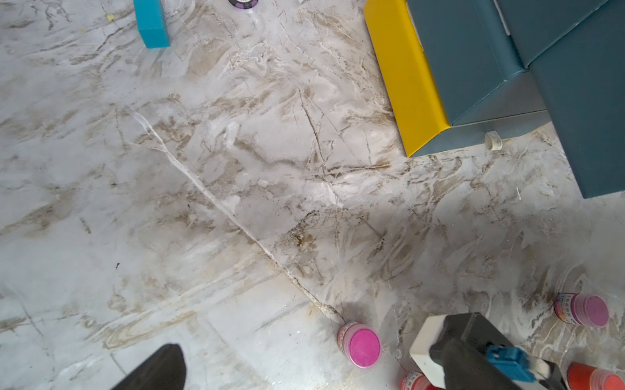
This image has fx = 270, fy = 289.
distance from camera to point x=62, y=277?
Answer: 23.5 centimeters
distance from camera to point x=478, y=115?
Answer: 25.1 centimeters
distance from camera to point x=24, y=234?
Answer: 23.8 centimeters
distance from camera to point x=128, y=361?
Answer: 22.8 centimeters
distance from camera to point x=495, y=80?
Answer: 20.7 centimeters
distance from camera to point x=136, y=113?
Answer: 28.2 centimeters
